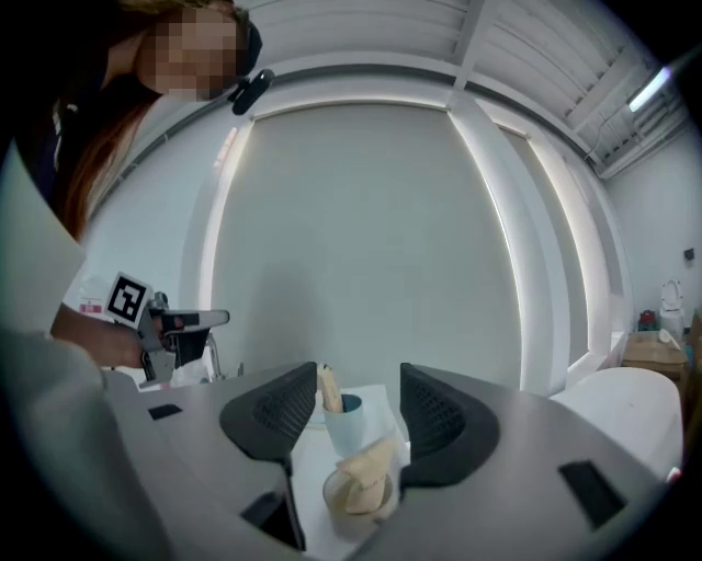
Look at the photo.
<question>Camera distance of pixel (338, 287) in cm?</question>
<answer>66.9 cm.</answer>
<question>Camera distance of pixel (239, 244) in cm?</question>
<answer>71.1 cm.</answer>
<question>Camera distance of pixel (327, 156) in cm?</question>
<answer>80.2 cm.</answer>
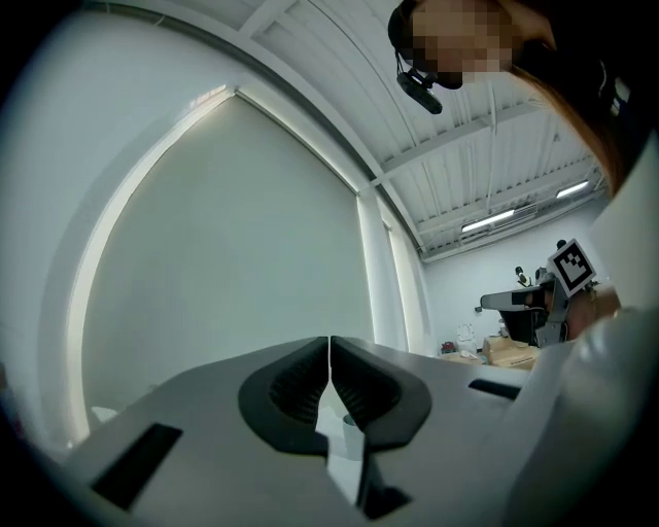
<question>Camera distance of pixel (382, 139) in cm?</question>
<answer>148.5 cm.</answer>
<question>Camera distance of pixel (435, 254) in cm?</question>
<answer>362.8 cm.</answer>
<question>Camera distance of pixel (454, 143) in cm?</question>
<answer>124.0 cm.</answer>
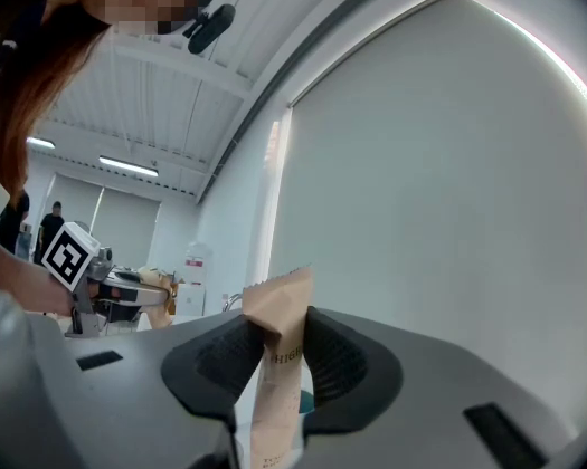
<question>Camera distance of pixel (391, 171) in cm?</question>
<answer>56.3 cm.</answer>
<question>Camera distance of pixel (126, 246) in cm?</question>
<answer>308.8 cm.</answer>
<question>Camera distance of pixel (216, 171) in cm?</question>
<answer>281.3 cm.</answer>
